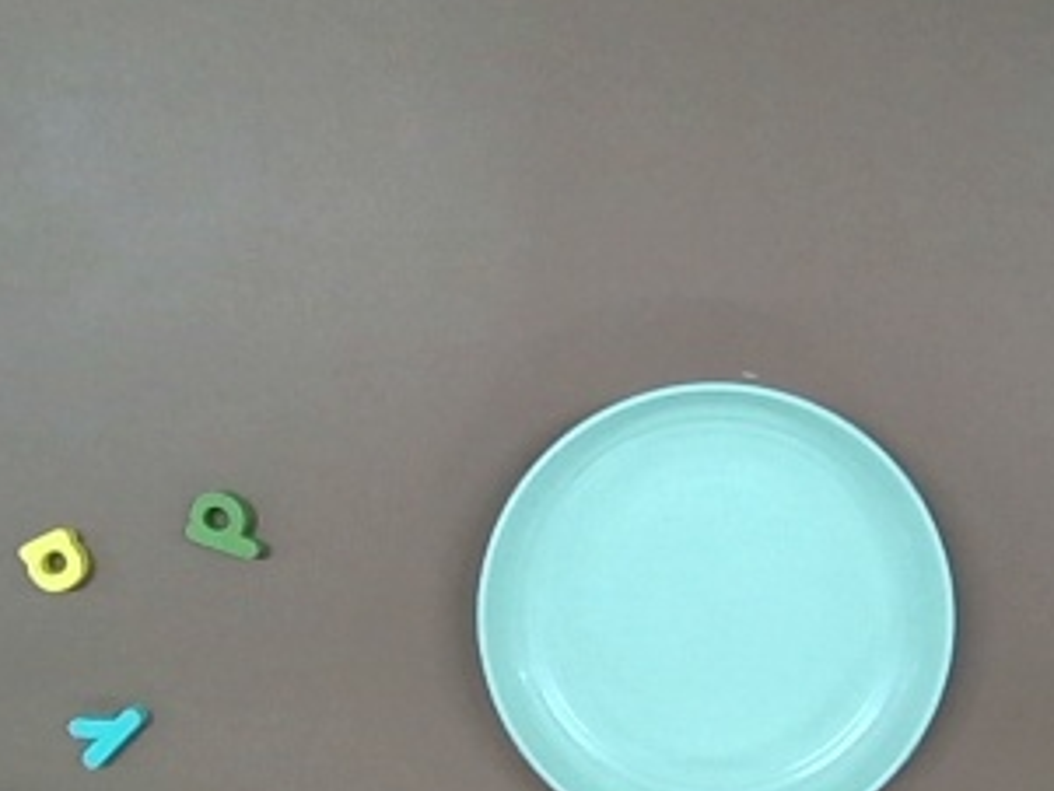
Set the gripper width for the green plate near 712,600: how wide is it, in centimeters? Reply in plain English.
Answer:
Side to side, the width of the green plate near 712,600 is about 19.8 cm.
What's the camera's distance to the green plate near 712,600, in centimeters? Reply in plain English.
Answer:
The depth of the green plate near 712,600 is 58.4 cm.
